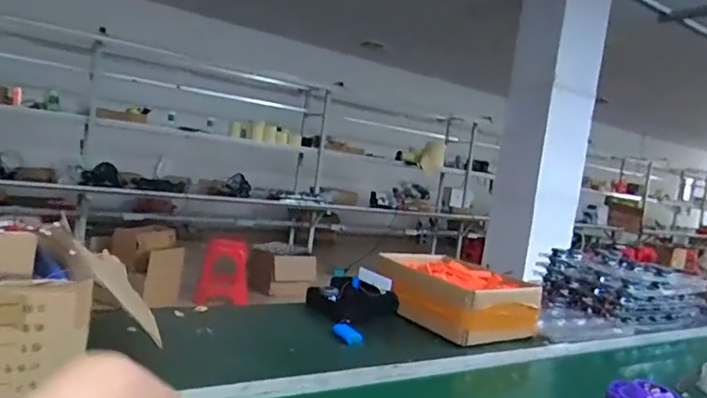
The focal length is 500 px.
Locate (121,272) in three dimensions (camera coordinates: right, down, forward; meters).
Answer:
(-0.459, 0.145, 0.995)

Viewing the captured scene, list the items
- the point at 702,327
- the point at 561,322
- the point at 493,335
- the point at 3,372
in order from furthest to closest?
the point at 702,327
the point at 561,322
the point at 493,335
the point at 3,372

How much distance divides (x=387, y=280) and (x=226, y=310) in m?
0.413

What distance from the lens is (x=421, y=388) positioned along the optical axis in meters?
1.201

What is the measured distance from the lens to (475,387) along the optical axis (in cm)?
123.2

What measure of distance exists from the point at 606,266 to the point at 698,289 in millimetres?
358

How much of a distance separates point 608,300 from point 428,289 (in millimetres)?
642

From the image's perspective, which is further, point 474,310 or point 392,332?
point 392,332

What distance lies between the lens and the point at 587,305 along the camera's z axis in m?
1.513

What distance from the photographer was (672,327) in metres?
1.507

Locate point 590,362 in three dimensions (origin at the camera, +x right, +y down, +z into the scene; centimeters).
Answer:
(67.2, 46.3, 142.2)

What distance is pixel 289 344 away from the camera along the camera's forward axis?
0.997 m

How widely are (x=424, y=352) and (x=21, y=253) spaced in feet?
2.660

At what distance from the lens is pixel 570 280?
1.599 m

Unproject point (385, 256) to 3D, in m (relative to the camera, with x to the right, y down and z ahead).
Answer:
(0.087, 0.156, 1.361)

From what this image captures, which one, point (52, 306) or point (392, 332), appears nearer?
point (52, 306)

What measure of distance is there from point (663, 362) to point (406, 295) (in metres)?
0.848

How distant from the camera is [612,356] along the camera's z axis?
4.802 ft

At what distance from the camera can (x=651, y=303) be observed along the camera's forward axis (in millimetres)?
1476

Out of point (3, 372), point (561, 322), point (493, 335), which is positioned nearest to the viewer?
point (3, 372)

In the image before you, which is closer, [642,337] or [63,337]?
[63,337]

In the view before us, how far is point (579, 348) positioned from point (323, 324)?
62.0 centimetres

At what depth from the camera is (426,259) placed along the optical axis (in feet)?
4.551
